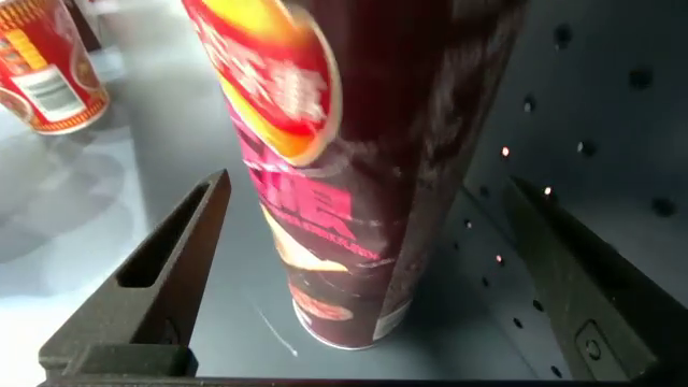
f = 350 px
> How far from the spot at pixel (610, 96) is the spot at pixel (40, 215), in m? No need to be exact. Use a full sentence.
The vector from the spot at pixel (40, 215) to the spot at pixel (610, 96) has a length of 0.32 m.
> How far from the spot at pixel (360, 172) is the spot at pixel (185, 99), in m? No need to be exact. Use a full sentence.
The vector from the spot at pixel (185, 99) to the spot at pixel (360, 172) has a length of 0.29 m.
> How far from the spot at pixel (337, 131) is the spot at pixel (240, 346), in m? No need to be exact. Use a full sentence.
The vector from the spot at pixel (240, 346) to the spot at pixel (337, 131) has a length of 0.17 m.
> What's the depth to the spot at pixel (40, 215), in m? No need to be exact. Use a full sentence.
The estimated depth of the spot at pixel (40, 215) from the camera is 0.24 m.
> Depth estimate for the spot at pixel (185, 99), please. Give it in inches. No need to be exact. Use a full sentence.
Relative to the camera, the spot at pixel (185, 99) sits at a depth of 12 in.
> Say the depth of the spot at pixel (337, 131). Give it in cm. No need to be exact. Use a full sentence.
The spot at pixel (337, 131) sits 6 cm from the camera.
